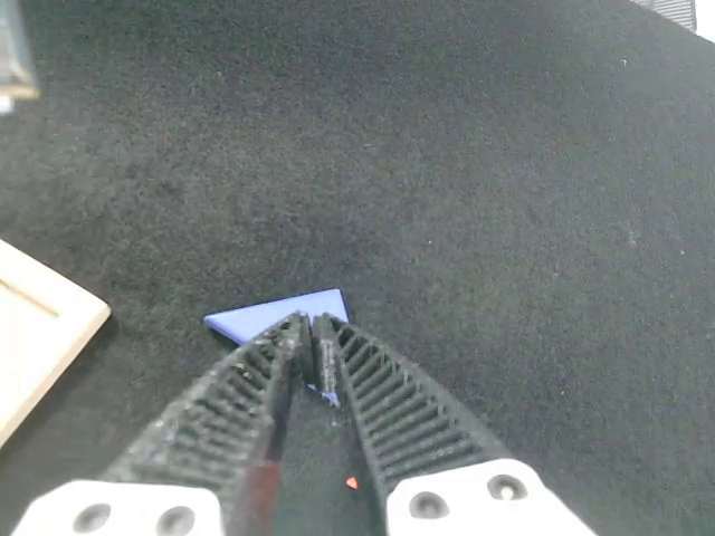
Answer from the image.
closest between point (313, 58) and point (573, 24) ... Point (313, 58)
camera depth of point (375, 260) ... 20.1cm
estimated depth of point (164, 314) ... 17.6cm
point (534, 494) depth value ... 7.6cm
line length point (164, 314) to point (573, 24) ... 26.2cm
